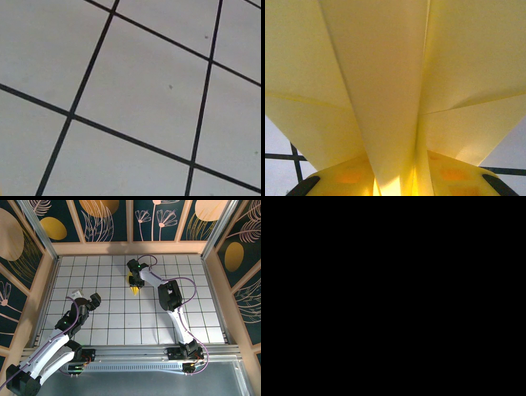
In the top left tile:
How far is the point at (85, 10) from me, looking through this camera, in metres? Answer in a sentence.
The estimated depth of the point at (85, 10) from the camera is 0.308 m.
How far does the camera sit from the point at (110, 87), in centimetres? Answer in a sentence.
The point at (110, 87) appears at a camera distance of 29.2 cm.
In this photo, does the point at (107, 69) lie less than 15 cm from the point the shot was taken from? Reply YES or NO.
NO
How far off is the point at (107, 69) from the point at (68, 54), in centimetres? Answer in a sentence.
The actual distance between the point at (68, 54) and the point at (107, 69) is close to 3.2 cm.
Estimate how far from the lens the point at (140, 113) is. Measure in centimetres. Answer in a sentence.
The point at (140, 113) has a depth from the camera of 29.2 cm.
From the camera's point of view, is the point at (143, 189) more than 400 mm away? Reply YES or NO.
NO
